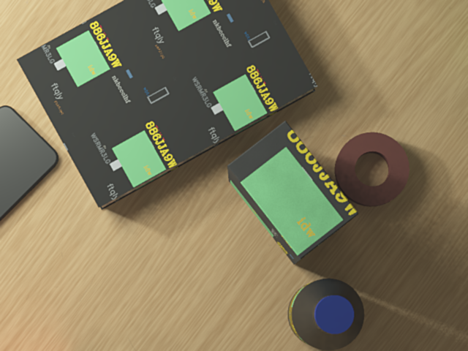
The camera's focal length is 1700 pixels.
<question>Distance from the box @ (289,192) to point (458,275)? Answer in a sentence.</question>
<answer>A string stretched from point (458,275) to the box @ (289,192) would measure 0.24 m.</answer>
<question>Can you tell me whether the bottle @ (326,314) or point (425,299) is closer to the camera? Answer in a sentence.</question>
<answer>In the depth comparison of the bottle @ (326,314) and point (425,299), the closer one is the bottle @ (326,314).</answer>
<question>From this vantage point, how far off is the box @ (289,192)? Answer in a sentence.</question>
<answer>From the viewpoint of this photo, the box @ (289,192) is 1.39 m away.</answer>
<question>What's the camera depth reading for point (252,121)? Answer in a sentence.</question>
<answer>Looking through the camera, point (252,121) is about 1.53 m away.</answer>
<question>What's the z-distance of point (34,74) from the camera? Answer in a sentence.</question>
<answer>The camera sees point (34,74) at a depth of 1.53 m.</answer>
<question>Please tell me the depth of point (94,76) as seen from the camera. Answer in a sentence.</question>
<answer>From the viewpoint of this photo, point (94,76) is 1.53 m away.</answer>
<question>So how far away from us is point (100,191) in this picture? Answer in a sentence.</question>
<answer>Point (100,191) lies at roughly 1.52 m from the camera.</answer>
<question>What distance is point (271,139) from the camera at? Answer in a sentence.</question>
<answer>From the viewpoint of this photo, point (271,139) is 1.39 m away.</answer>
